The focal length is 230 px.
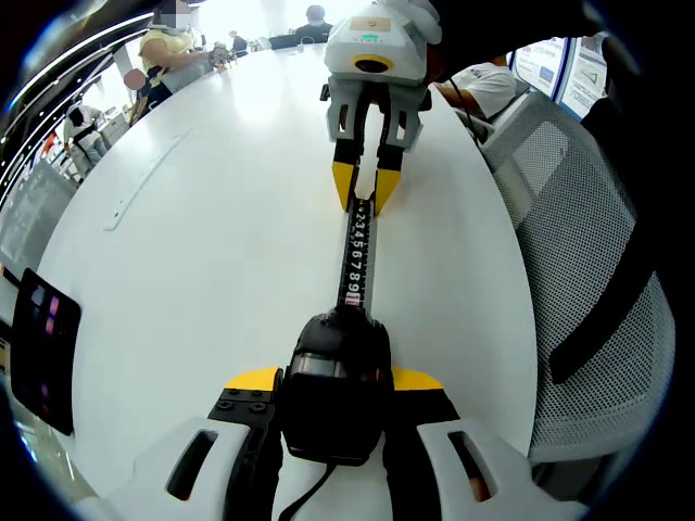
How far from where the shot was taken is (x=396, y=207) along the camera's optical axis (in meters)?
0.239

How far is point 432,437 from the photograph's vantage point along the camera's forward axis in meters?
0.052

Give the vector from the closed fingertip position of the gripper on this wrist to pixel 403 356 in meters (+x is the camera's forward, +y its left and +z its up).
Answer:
(0.054, -0.045, -0.015)

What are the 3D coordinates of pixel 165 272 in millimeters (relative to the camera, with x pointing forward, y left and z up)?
(205, 201, -9)

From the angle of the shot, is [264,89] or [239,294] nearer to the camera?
[239,294]

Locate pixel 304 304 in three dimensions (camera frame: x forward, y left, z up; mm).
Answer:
(191, 32, -33)

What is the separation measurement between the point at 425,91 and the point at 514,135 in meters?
0.211

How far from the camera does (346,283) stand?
19.1 centimetres

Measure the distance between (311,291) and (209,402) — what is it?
5.44 inches

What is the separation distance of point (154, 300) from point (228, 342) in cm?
11.3

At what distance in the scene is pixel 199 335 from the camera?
0.575ft

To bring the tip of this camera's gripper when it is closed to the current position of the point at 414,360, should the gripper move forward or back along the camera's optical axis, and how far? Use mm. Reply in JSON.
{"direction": "forward", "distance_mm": 52}

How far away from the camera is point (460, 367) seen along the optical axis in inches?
6.38

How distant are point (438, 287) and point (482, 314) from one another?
53 mm

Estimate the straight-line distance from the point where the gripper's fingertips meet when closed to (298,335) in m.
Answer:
0.074

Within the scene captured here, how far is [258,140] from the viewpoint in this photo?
31.6 centimetres

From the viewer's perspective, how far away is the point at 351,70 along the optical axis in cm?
13.1

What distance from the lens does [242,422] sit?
0.062 m

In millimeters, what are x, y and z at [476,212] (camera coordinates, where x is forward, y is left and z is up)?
(237, -161, 64)

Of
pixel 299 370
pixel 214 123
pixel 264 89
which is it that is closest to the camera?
pixel 299 370

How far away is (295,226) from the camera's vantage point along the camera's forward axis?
22.9 centimetres

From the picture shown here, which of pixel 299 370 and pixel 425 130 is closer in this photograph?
pixel 299 370

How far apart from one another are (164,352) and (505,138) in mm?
521

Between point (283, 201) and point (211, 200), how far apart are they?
0.104 metres

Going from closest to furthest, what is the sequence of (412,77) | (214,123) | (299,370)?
(299,370) → (412,77) → (214,123)

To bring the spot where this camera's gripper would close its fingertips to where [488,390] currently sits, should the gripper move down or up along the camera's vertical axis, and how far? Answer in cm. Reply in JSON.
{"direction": "down", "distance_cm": 5.1}

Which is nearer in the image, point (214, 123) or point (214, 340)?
point (214, 340)
